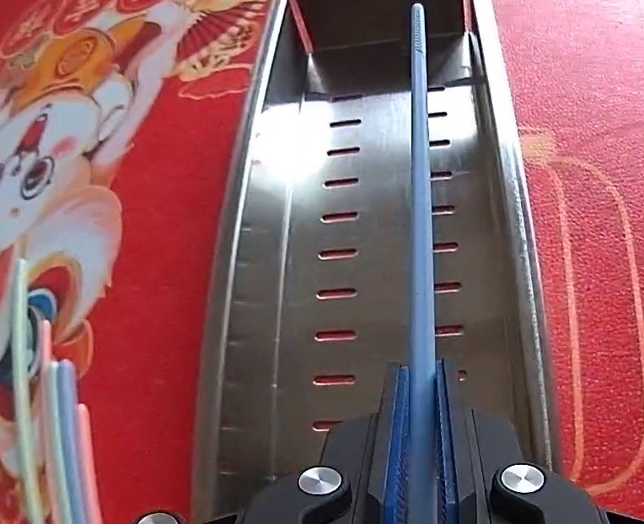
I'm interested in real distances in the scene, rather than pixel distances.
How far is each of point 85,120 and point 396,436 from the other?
27.3 cm

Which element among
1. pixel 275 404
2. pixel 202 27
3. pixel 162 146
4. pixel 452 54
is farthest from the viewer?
pixel 202 27

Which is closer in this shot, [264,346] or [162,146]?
[264,346]

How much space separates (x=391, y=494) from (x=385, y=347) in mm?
100

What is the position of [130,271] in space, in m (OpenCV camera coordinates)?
(-0.085, 0.004, 0.220)

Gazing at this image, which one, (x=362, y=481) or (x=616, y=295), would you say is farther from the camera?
(x=616, y=295)

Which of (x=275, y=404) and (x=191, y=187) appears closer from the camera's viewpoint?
(x=275, y=404)

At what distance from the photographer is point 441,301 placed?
0.574 ft

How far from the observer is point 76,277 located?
228 mm

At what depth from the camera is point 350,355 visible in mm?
175

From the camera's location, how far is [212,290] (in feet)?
0.507

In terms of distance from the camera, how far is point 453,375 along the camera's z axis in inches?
4.16

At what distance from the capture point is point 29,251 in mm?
247

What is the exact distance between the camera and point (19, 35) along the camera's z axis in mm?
383

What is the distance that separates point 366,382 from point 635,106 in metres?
0.162

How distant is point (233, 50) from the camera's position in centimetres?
27.0

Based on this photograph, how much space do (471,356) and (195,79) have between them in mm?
204

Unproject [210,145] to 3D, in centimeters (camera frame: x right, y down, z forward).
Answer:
(-5.4, -5.4, 24.0)

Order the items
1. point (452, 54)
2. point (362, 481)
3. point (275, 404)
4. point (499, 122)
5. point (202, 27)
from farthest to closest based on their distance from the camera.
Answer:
1. point (202, 27)
2. point (452, 54)
3. point (275, 404)
4. point (499, 122)
5. point (362, 481)

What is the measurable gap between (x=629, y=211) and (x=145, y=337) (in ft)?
0.642

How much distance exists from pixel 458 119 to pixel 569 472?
146 mm

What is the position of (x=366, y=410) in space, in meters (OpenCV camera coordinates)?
(0.013, 0.048, 0.165)

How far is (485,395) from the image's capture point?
15.7cm
